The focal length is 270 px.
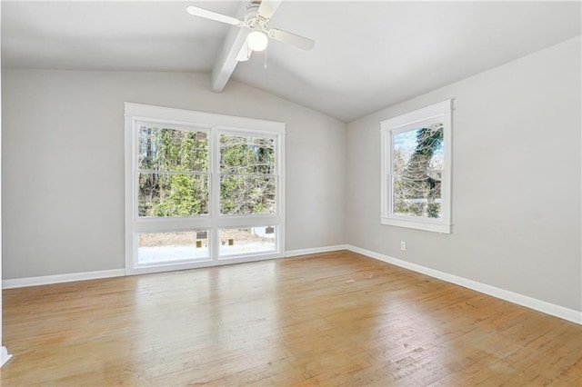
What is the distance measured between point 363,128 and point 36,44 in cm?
460

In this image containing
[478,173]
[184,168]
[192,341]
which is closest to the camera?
[192,341]

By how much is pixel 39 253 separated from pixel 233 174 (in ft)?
8.84

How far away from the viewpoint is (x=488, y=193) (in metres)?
3.14

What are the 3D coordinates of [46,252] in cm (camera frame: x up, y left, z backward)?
(-75, 311, -348)

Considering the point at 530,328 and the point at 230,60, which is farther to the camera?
the point at 230,60

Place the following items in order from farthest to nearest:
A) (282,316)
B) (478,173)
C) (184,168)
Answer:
(184,168) > (478,173) > (282,316)

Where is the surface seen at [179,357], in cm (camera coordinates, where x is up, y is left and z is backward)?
(-119, 81, -198)

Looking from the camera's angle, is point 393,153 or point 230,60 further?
point 393,153

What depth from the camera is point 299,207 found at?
505 cm

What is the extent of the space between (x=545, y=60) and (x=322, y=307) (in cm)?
330

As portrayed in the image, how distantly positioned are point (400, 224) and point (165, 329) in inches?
136

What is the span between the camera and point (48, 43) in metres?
2.92

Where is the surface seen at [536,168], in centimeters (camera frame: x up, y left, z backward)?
(25, -246, -274)

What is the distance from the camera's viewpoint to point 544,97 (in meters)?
2.69

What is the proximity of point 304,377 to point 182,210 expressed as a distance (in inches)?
124

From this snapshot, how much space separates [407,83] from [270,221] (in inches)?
117

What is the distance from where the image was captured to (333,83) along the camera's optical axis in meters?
4.04

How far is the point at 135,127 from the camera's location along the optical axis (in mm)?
3926

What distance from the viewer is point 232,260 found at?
4.46 meters

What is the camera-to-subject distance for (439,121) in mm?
3740

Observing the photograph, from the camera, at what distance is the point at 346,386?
1.70 m

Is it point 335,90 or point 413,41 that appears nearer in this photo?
point 413,41
